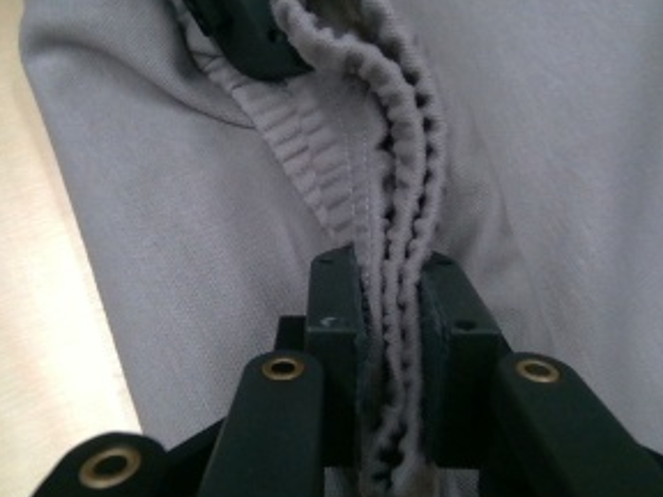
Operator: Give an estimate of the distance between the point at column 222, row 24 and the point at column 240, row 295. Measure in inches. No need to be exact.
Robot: 2
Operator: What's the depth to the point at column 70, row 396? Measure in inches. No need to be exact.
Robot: 4
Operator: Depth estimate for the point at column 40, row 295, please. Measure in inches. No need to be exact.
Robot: 4
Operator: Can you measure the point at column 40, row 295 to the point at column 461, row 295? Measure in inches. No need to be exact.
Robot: 4
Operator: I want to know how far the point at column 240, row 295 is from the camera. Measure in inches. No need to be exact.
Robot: 4
